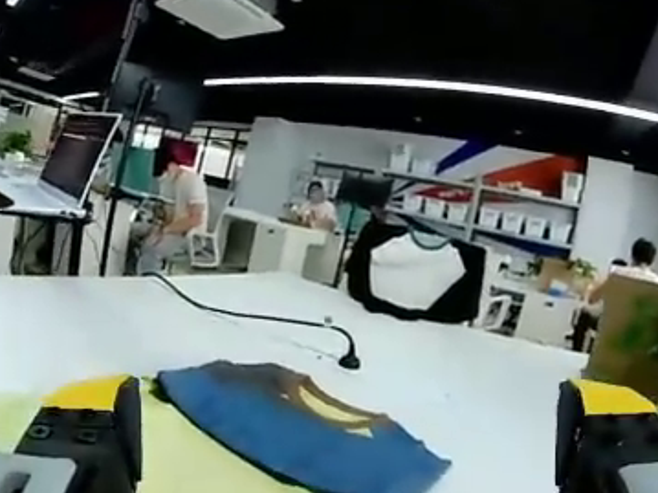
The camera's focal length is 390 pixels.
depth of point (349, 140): 5.89 meters
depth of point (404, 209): 5.49 meters
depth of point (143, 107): 1.92 meters
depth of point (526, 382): 0.68 meters
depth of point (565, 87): 3.21 meters
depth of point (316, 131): 6.09 meters
